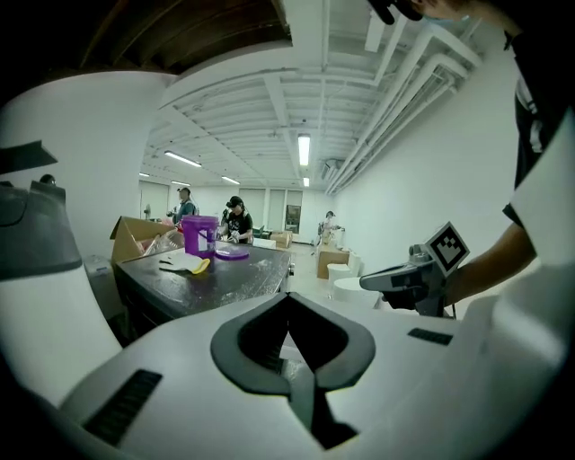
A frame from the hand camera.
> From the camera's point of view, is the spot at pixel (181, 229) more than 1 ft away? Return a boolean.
True
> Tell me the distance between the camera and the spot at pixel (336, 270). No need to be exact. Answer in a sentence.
Relative to the camera, the spot at pixel (336, 270) sits at a depth of 8 ft.
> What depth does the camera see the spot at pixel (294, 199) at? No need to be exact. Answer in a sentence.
The image puts the spot at pixel (294, 199) at a depth of 16 ft.
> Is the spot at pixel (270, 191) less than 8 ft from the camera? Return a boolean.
False
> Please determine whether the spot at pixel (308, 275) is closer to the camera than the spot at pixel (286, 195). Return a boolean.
True
